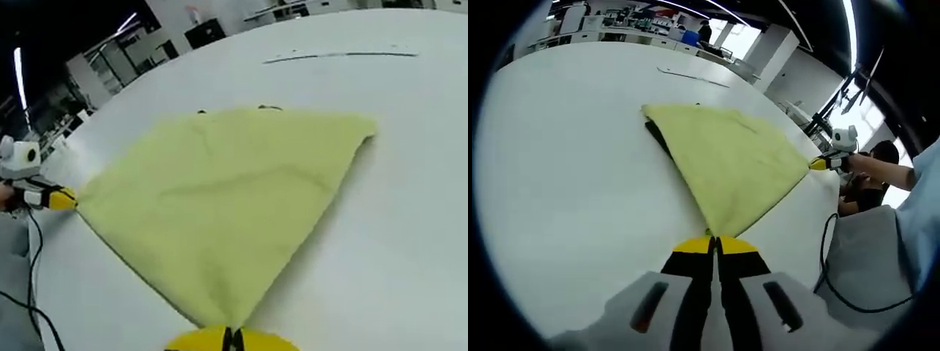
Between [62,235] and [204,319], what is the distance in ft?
1.014

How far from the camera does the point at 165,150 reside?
314 mm

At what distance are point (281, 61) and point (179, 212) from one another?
0.377m

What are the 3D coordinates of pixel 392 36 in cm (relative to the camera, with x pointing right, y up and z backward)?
(30.5, 28.6, -36.5)

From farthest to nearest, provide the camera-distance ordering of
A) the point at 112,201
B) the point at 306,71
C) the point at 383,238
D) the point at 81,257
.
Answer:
the point at 306,71 → the point at 112,201 → the point at 81,257 → the point at 383,238

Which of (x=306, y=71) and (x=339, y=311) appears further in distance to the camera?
(x=306, y=71)

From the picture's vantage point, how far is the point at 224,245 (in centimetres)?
15.3

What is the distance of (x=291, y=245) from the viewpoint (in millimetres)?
134

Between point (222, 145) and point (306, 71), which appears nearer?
point (222, 145)

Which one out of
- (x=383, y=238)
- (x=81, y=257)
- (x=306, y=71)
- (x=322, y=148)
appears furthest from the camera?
(x=306, y=71)

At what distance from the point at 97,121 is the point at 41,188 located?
2.660 feet

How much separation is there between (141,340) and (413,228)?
7.24 inches

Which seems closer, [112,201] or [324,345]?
[324,345]

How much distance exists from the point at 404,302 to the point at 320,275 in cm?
4.8

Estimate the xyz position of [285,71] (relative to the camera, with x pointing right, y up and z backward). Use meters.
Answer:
(0.083, 0.173, -0.384)

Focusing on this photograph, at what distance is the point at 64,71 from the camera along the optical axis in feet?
15.409

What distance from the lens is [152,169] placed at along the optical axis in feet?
0.957

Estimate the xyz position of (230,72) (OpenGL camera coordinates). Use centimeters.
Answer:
(-0.7, 22.7, -52.1)

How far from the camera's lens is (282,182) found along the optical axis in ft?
0.571

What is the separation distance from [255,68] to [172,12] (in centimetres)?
284.5

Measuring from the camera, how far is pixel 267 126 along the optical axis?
9.57 inches

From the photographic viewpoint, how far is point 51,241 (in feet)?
1.048

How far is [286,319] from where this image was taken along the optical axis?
110mm
